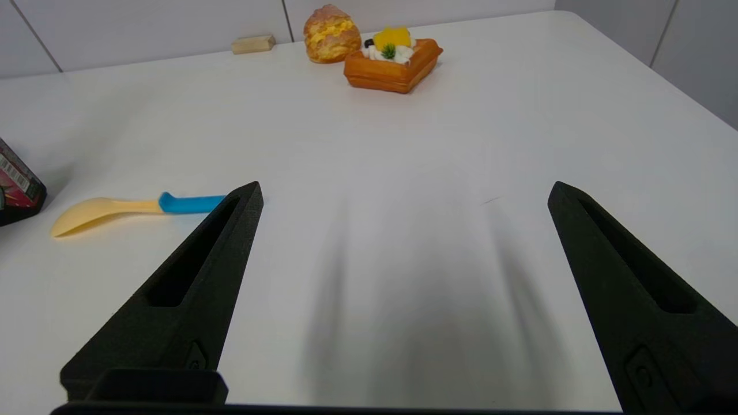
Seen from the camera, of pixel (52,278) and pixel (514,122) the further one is pixel (514,122).
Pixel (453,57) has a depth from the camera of 47.8 cm.
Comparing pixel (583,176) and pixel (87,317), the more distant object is pixel (583,176).
